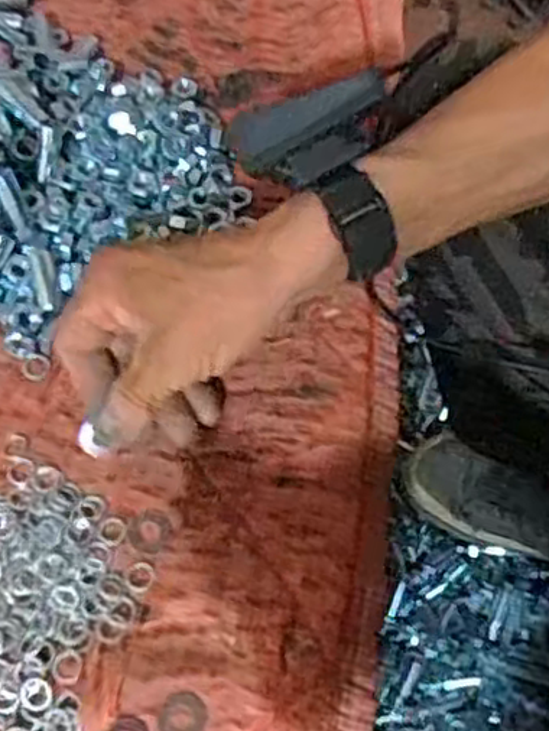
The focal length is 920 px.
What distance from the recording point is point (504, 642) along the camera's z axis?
0.80m

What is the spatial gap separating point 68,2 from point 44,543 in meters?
0.37

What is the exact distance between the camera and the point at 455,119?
0.40 meters

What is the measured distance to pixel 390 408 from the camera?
0.49m

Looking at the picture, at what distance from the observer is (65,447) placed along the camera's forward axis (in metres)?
0.47

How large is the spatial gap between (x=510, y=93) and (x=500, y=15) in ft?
2.98

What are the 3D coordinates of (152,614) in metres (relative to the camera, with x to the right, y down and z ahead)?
(-0.057, 0.115, 0.428)

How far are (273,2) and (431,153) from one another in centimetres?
26.1

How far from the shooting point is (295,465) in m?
0.46

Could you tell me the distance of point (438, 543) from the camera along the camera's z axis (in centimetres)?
86.0

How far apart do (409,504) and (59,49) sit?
0.52 metres

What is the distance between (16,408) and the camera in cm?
47.5

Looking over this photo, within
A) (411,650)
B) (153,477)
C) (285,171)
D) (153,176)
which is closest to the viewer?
(285,171)

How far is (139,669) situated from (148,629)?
0.063ft

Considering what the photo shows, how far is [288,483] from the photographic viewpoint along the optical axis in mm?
455

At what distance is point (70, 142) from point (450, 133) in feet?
0.76

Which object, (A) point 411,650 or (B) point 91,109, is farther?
(A) point 411,650

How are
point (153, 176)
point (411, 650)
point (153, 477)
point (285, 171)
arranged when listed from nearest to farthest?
point (285, 171)
point (153, 477)
point (153, 176)
point (411, 650)

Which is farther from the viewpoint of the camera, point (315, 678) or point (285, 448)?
point (285, 448)

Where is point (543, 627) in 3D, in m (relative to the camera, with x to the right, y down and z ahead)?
(0.228, 0.222, 0.796)

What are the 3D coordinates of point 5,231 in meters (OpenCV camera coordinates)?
(-0.146, -0.072, 0.491)

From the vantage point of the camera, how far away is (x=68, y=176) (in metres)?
0.52
